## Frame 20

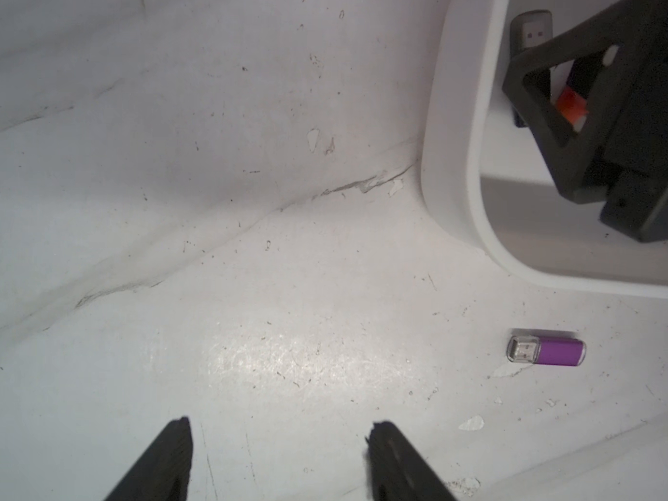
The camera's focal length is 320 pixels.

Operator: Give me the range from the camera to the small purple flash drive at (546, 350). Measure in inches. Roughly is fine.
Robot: 9
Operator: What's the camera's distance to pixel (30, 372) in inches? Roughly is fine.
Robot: 7
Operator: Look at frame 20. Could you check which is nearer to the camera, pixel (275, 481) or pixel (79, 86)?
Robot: pixel (79, 86)
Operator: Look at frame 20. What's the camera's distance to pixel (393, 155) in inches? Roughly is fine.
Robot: 8
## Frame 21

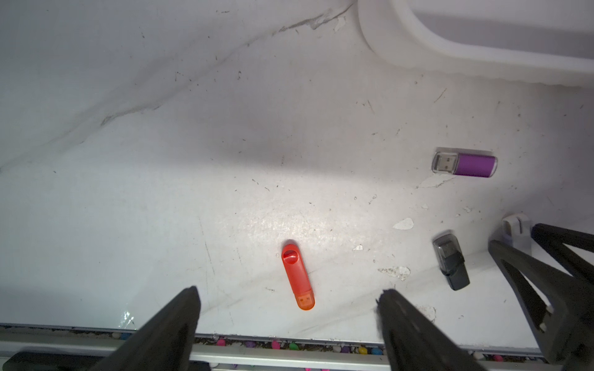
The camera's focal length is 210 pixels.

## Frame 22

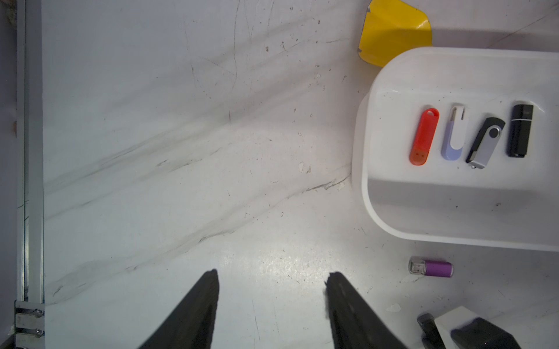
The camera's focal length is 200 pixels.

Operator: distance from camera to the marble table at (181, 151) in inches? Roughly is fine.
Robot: 10
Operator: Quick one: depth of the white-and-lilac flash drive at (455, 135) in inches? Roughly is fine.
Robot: 9
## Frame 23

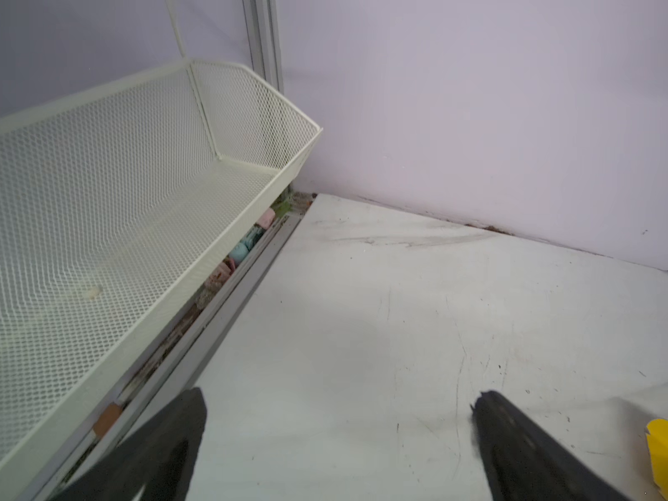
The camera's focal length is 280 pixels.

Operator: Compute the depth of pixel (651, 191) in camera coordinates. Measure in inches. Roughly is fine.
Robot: 13
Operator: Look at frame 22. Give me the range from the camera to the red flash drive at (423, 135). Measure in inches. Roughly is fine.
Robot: 9
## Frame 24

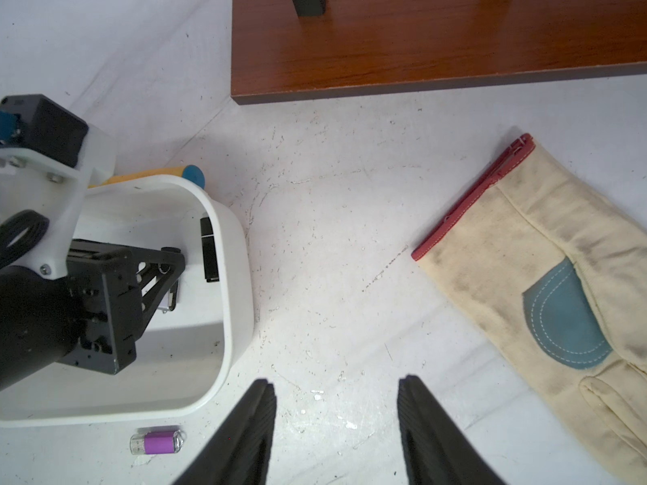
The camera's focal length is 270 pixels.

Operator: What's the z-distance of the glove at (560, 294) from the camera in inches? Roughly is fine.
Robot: 8
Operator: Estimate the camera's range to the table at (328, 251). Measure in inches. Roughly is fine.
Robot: 10
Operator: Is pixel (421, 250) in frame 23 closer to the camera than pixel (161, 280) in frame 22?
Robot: no
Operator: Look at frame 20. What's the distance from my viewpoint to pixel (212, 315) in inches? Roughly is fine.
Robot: 7
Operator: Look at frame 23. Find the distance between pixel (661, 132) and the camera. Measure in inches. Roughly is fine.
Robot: 12
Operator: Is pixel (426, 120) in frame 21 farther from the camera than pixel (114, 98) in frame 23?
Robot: no
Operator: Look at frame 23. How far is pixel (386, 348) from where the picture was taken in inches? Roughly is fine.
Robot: 13
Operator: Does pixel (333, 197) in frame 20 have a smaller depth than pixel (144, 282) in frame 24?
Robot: yes
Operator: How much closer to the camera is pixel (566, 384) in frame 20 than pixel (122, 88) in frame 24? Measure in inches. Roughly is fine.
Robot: 2
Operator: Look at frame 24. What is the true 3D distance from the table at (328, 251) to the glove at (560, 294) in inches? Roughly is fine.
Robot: 7
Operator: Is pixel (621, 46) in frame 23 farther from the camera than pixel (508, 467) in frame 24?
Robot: yes
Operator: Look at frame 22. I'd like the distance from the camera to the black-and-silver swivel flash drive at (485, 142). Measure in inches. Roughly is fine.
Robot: 9
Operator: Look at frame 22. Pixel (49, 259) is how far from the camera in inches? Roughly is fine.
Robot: 11
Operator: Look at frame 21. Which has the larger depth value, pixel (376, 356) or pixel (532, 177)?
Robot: pixel (376, 356)
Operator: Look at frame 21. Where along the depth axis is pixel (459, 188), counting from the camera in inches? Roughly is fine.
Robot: 7
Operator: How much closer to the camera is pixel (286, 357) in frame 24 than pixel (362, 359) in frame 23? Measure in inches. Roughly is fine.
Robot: 2
